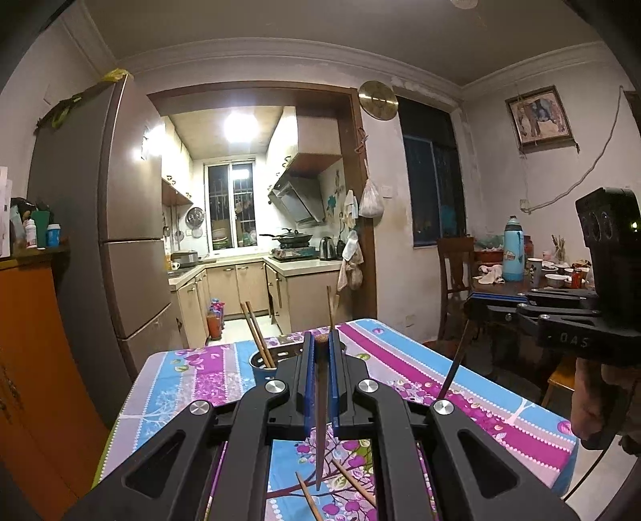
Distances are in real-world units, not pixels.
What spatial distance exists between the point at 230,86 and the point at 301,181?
1.243 meters

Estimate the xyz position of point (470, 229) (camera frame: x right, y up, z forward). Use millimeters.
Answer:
(1489, 426, 2080)

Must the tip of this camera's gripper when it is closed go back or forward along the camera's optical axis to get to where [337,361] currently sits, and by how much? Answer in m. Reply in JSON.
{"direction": "back", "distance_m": 0.037}

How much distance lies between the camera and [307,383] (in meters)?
0.082

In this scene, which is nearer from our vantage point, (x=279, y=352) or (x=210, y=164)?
(x=279, y=352)

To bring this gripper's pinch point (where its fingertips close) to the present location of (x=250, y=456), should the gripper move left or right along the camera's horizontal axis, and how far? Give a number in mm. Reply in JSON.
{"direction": "left", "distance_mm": 17}

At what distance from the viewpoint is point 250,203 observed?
3548 millimetres

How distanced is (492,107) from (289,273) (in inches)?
97.76

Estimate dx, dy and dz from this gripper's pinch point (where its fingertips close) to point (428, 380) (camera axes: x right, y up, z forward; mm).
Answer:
(232, -194, 325)

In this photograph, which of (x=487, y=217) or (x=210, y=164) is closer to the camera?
(x=487, y=217)

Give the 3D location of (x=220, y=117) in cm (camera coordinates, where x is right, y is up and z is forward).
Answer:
(-100.1, 157.3, 198.5)

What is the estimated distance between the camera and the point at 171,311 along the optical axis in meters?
1.146

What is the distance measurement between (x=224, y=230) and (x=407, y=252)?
2.722m

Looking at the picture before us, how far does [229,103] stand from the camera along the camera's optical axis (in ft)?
4.528

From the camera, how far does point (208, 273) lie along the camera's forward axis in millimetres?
2922

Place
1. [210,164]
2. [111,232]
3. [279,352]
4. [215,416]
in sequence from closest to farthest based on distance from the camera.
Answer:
[215,416]
[279,352]
[111,232]
[210,164]

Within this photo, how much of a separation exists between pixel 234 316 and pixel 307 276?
1766 millimetres

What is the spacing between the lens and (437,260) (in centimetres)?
188.3

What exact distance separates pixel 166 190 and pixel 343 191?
5.852ft

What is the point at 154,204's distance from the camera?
100.4 cm

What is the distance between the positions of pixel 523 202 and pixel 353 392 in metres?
2.406

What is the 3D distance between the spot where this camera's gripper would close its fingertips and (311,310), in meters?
1.753

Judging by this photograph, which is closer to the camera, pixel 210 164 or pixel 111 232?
pixel 111 232

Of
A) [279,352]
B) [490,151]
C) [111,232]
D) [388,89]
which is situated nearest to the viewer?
[279,352]

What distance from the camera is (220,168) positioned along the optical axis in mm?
3268

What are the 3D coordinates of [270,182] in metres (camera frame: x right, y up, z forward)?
(-0.625, 1.140, 2.939)

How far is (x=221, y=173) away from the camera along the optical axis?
3.290 meters
